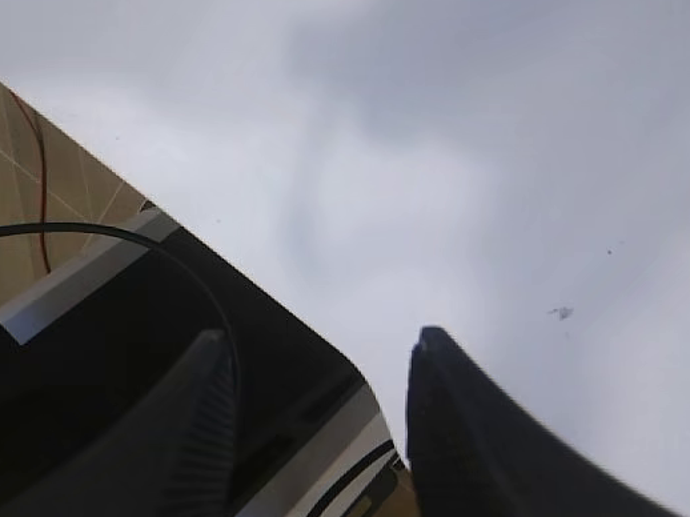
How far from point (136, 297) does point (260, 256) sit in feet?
1.091

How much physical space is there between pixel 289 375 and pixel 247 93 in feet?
1.449

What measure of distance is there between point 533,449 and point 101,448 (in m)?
0.052

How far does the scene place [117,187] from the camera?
1239 millimetres

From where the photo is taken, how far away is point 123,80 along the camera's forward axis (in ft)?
0.983

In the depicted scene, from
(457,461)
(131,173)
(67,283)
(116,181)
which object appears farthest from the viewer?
(116,181)

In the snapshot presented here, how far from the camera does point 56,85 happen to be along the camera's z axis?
307 mm

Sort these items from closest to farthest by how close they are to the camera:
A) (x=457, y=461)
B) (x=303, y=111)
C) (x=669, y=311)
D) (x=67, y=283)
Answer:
(x=457, y=461), (x=669, y=311), (x=303, y=111), (x=67, y=283)

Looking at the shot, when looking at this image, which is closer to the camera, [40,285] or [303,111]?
[303,111]

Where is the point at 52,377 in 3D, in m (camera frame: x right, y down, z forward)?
(-0.232, 0.094, 0.521)

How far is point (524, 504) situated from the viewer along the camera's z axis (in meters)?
0.070

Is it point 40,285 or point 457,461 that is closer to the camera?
point 457,461

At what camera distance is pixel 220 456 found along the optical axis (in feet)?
0.353

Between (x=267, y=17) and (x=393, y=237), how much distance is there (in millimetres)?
111

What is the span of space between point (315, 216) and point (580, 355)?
121 millimetres

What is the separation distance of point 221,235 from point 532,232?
135mm

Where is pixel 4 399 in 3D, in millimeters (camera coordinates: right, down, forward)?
(-235, 97, 455)

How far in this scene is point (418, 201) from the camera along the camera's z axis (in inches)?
10.80

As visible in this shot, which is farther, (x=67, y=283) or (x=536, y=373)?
(x=67, y=283)

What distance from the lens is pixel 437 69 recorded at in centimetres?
26.5

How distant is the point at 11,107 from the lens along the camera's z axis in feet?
4.197

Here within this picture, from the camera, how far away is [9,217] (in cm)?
132.3

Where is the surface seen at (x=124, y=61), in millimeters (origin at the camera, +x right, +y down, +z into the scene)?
(-103, -92, 298)
